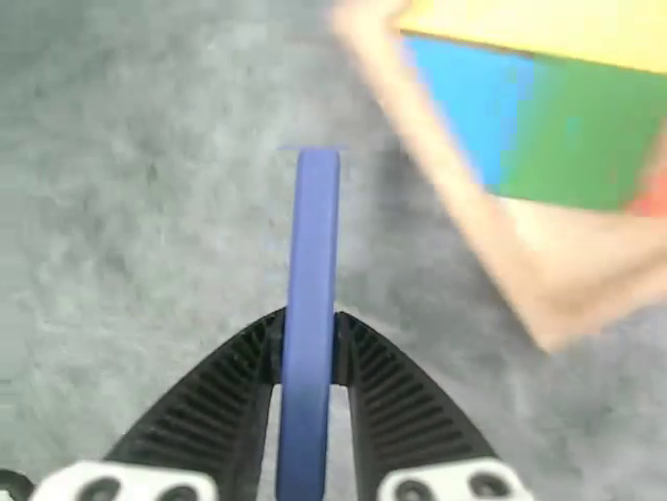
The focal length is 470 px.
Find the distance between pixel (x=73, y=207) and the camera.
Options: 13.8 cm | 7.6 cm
13.8 cm
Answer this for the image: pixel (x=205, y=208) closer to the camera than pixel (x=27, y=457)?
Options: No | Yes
Yes
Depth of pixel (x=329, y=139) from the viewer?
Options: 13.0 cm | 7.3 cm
13.0 cm
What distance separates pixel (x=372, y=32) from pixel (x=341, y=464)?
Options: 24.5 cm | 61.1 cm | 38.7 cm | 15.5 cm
15.5 cm
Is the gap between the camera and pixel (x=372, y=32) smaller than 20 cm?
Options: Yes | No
Yes
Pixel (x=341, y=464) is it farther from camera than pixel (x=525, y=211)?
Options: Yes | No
Yes
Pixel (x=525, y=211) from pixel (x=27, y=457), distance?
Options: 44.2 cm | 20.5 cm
20.5 cm
